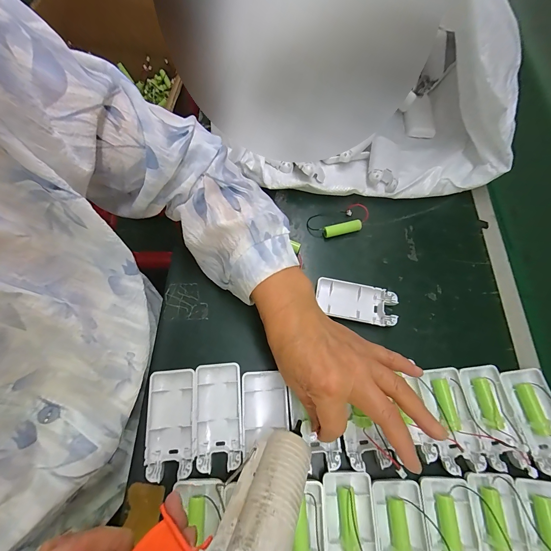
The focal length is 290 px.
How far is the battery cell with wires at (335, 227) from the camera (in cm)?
37.9
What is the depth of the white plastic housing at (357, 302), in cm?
34.0
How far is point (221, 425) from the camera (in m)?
0.282
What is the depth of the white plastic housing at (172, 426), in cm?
28.5
